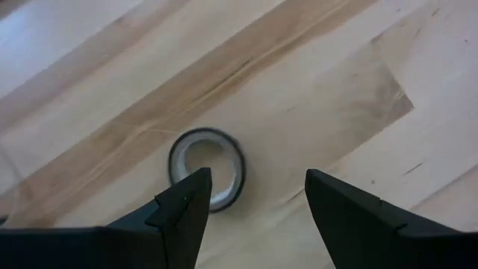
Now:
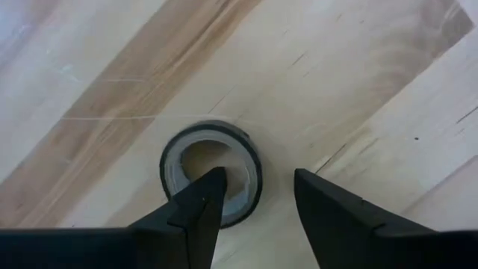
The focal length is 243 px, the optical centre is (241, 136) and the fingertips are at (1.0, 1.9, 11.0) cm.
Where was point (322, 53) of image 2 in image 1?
[307, 107]
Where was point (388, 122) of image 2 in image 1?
[353, 166]
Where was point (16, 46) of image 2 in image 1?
[93, 68]
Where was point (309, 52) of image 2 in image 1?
[298, 105]
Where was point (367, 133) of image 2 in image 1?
[337, 171]
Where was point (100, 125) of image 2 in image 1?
[136, 131]
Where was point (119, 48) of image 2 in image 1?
[161, 82]
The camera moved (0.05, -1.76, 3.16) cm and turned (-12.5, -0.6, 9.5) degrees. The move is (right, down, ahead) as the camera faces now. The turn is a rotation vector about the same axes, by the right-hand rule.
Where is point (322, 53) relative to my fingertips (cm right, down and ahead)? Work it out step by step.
Match in image 1: (307, 107)
Lens distortion: small
Corrected for the turn = (307, 107) rotated by (12.5, 0.6, -9.5) degrees = (303, 39)
Disparity in x = 303 - 322 = -19 px
Pixels from centre = 303 - 241 = 62 px
Depth = (focal length · move right - pixels from centre · move ahead) / disparity = (243 · 0.05 - 62 · 3.16) / (-19) = (12.15 - 195.92) / (-19) = -183.77 / (-19) = 9.7 cm
Right of the camera = (x - centre x) · depth / focal length = (322 - 241) · 9.7 / 243 = 3.2 cm
Down from the camera = (y - centre y) · depth / focal length = (53 - 136) · 9.7 / 243 = -3.3 cm
From the fingertips = (right, down, depth) - fingertips = (3.2, -3.3, 9.7) - (1.0, 1.9, 11.0) = (2.2, -5.2, -1.3) cm
Between the fingers? no
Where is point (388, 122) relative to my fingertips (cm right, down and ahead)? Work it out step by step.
Match in image 1: (353, 166)
Lens distortion: small
Corrected for the turn = (353, 166) rotated by (12.5, 0.6, -9.5) degrees = (356, 94)
Disparity in x = 356 - 388 = -32 px
Pixels from centre = 356 - 241 = 115 px
Depth = (focal length · move right - pixels from centre · move ahead) / disparity = (243 · 0.05 - 115 · 3.16) / (-32) = (12.15 - 363.4) / (-32) = -351.25 / (-32) = 11.0 cm
Right of the camera = (x - centre x) · depth / focal length = (388 - 241) · 11.0 / 243 = 6.7 cm
Down from the camera = (y - centre y) · depth / focal length = (122 - 136) · 11.0 / 243 = -0.6 cm
From the fingertips = (right, down, depth) - fingertips = (6.7, -0.6, 11.0) - (1.0, 1.9, 11.0) = (5.7, -2.5, 0.0) cm
Between the fingers? no
